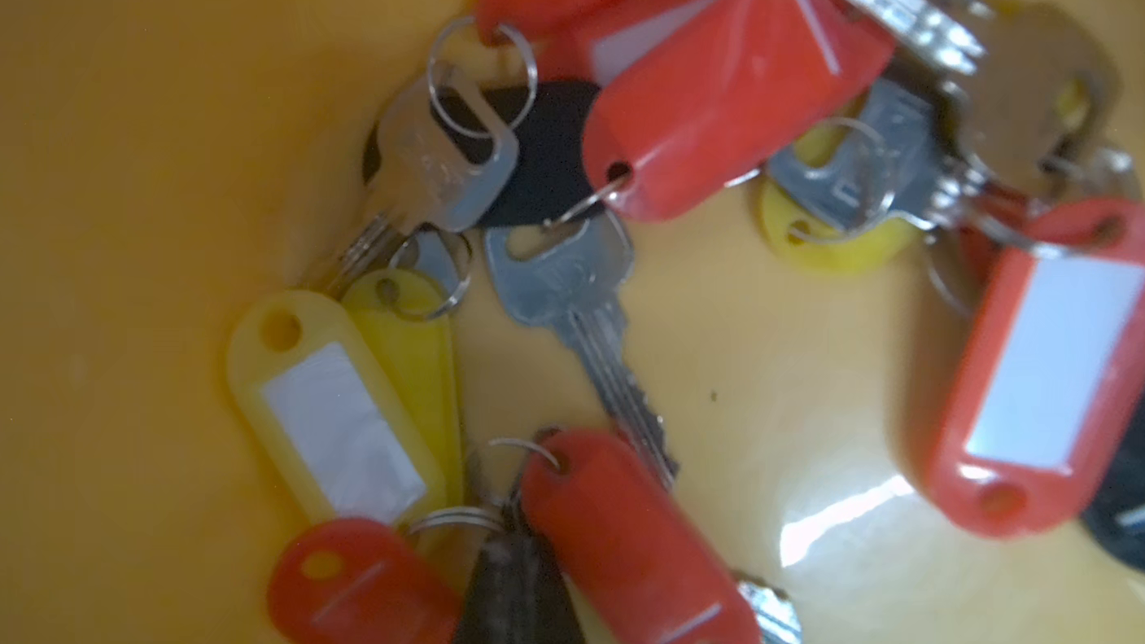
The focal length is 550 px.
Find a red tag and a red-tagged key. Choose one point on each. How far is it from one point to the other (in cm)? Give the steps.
Red tag: at (363, 604), depth ≈ 8.4 cm
Red-tagged key: at (656, 580), depth ≈ 8.9 cm
Difference in the image plane ≈ 4.6 cm
Depth difference = 8.9 - 8.4 = 0.5 cm
Distance = √(difference in the image plane² + depth difference²) = √(4.6² + 0.5²) = 4.6 cm
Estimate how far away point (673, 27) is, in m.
0.08
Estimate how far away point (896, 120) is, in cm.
8.2
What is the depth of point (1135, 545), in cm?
8.1
